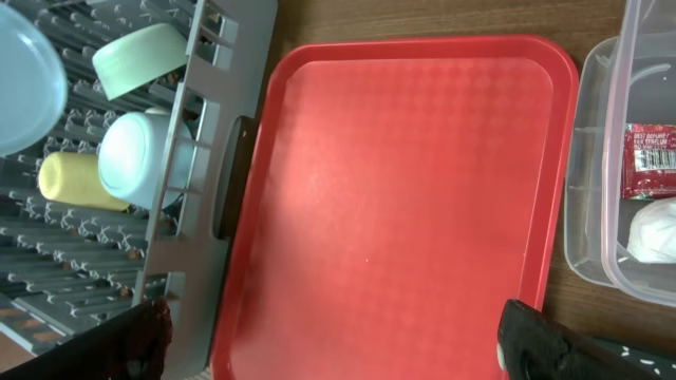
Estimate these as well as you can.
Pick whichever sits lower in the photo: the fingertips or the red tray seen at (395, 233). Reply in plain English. In the photo, the fingertips appear lower than the red tray seen at (395, 233).
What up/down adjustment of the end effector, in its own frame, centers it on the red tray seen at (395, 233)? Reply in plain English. Shift 0.10 m down.
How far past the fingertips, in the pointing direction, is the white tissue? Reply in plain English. About 0.11 m.
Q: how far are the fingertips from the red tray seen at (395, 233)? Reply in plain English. Something like 0.23 m.
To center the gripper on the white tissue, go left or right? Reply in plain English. I'd say right.
